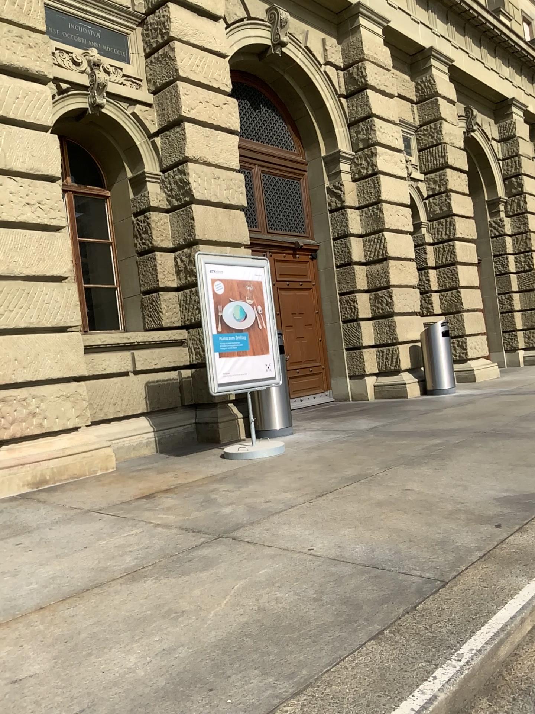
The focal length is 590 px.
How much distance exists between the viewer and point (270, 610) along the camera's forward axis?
7.56 ft

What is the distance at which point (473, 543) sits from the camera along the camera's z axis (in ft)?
9.14

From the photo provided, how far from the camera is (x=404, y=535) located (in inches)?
119

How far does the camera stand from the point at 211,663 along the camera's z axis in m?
1.97

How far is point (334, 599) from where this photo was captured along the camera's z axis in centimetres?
234

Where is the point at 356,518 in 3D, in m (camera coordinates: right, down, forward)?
(0.51, 0.96, 3.36)

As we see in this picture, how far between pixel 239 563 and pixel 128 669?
0.92 metres

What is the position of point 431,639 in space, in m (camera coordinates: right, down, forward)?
(0.55, 0.96, 1.97)

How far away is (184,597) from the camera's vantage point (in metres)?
2.52

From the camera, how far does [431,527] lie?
10.2 feet

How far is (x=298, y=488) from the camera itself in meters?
4.17

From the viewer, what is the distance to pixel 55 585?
2811mm

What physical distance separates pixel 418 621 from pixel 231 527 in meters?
1.51

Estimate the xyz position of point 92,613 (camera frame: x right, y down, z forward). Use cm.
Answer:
(-72, 109, 246)
